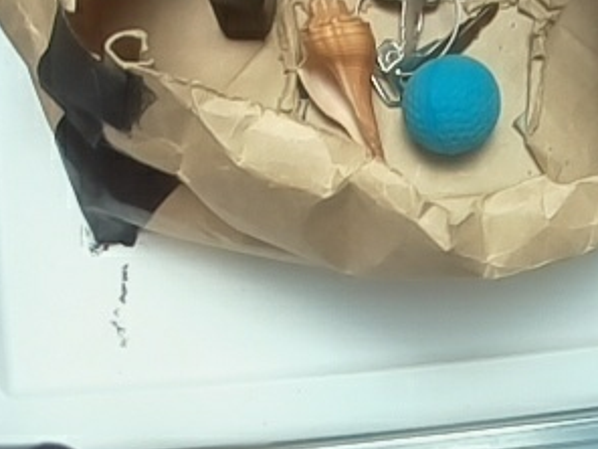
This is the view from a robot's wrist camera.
[request] Work out how far the point at (483, 304) is from the camera's viewpoint. [cm] Round it.
[reply] 29 centimetres
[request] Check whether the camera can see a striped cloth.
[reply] No
[request] At which pixel can you see a shell, and how far away, in cm? Not visible? Then just say "N/A".
[reply] (340, 53), 29 centimetres
[request] Range to the point at (405, 110)? [cm] Round it.
[reply] 29 centimetres
